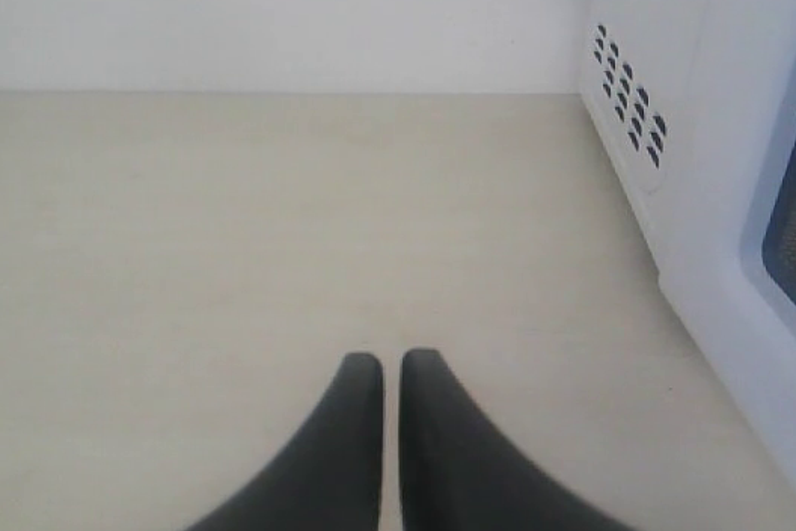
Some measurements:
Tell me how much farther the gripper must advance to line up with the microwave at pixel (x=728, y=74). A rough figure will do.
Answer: approx. 250 mm
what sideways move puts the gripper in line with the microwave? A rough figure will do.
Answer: 154 mm to the right
